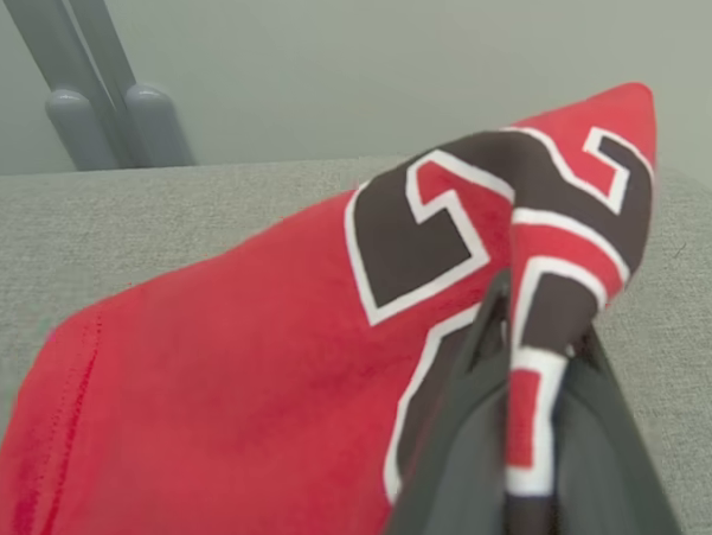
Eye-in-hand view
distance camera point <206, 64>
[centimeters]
58.1 cm
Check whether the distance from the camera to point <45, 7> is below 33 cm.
no
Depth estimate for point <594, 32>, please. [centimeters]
53.5 cm
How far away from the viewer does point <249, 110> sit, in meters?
0.620 m
